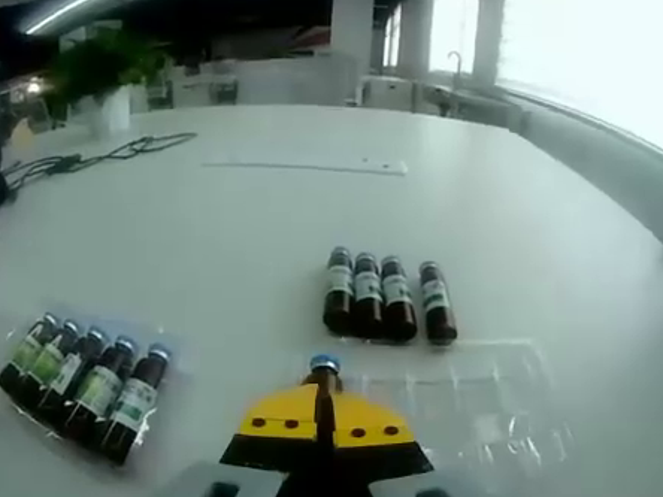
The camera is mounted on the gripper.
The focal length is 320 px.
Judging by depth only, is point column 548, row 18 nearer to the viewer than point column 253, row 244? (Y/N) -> N.
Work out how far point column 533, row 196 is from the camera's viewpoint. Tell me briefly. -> 387 millimeters, roughly.
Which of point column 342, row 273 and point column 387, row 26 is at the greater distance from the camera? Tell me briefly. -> Point column 387, row 26.
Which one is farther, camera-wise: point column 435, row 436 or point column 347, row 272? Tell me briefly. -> Looks like point column 347, row 272.
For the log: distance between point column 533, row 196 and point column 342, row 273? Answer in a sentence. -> That's roughly 351 millimeters.
